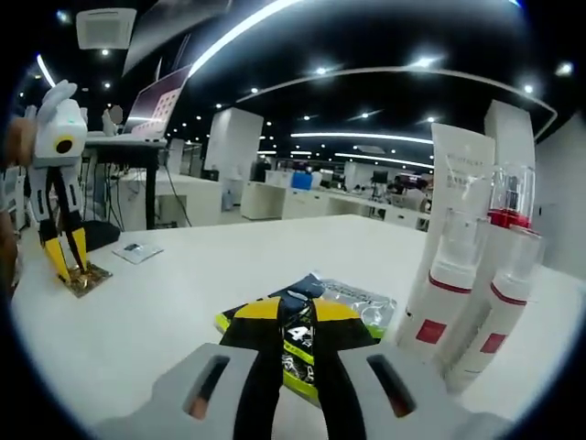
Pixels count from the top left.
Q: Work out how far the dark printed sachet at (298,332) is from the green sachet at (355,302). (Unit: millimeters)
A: That's roughly 95 mm.
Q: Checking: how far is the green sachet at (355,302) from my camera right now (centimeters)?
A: Looks like 20.8 cm.
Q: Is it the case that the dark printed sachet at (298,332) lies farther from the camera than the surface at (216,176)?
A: no
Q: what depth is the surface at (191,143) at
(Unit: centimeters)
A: The surface at (191,143) sits about 454.8 cm away.
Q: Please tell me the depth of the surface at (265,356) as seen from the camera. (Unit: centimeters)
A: 6.2 cm, roughly.
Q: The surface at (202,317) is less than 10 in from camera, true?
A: yes
